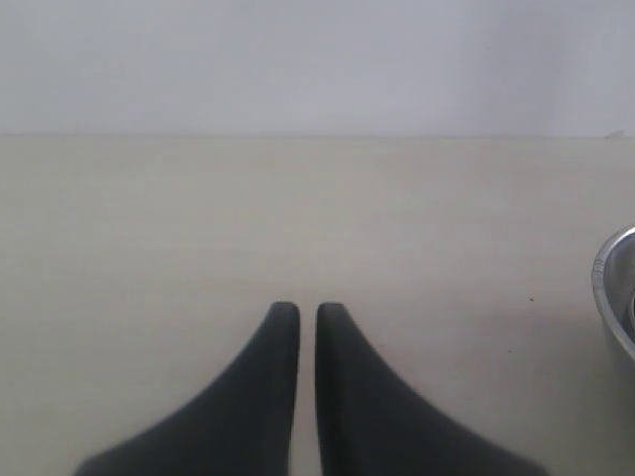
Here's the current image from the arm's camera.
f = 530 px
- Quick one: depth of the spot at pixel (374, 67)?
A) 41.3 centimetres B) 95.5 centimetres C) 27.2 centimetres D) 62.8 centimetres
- D
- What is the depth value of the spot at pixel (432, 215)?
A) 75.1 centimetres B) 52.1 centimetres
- B
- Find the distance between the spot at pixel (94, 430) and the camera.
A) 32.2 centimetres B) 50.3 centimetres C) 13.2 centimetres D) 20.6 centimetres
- A
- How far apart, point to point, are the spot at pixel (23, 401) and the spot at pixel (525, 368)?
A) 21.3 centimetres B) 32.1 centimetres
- B
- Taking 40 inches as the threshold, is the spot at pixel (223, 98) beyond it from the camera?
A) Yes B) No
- B
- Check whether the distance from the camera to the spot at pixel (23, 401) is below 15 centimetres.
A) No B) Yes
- A
